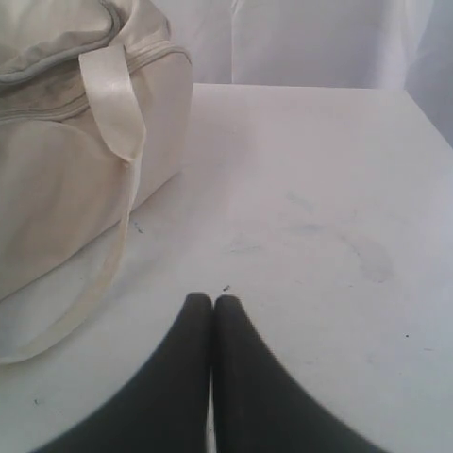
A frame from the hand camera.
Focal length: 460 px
The gripper's remaining advance to be level with the bag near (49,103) is 21.6 cm.
Centering the claw on the bag means moving it 10.6 cm to the left and 2.7 cm up.
